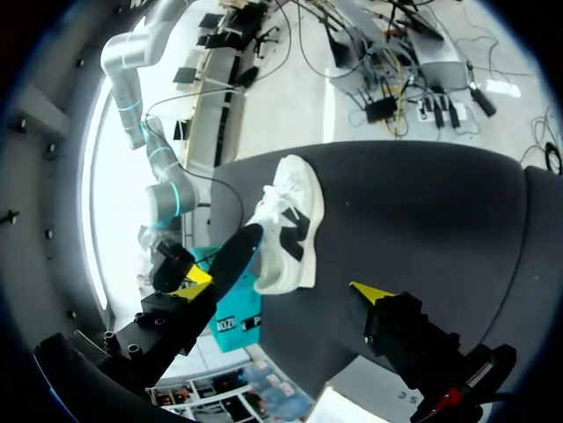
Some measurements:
**Question:** Where along the depth axis is the shoe seen at column 288, row 225, counting from the camera? Roughly is fine.
**Answer:** Approximately 34 centimetres.

**Question:** Estimate how far from the lens the spot at pixel column 381, row 232 is. Roughly is fine.
**Answer:** Approximately 26 centimetres.

**Question:** Less than 50 centimetres from the camera: is that where the spot at pixel column 179, row 263 is? True or false?
**Answer:** True.

**Question:** depth from camera for the spot at pixel column 135, row 310
Roughly is fine.
**Answer:** Approximately 253 centimetres.

**Question:** Can you tell how far the spot at pixel column 397, row 119 is from the camera? Roughly is fine.
**Answer:** Approximately 73 centimetres.

**Question:** Which is nearer to the camera, would you say: the spot at pixel column 129, row 251 or the spot at pixel column 296, row 336?
**Answer:** The spot at pixel column 296, row 336.

**Question:** How long would a straight line from the spot at pixel column 179, row 263 to the shoe seen at column 288, row 225 be? Roughly is fine.
**Answer:** Approximately 23 centimetres.

**Question:** The spot at pixel column 397, row 119 to the spot at pixel column 381, row 232, how far? Roughly is fine.
**Answer:** Approximately 83 centimetres.

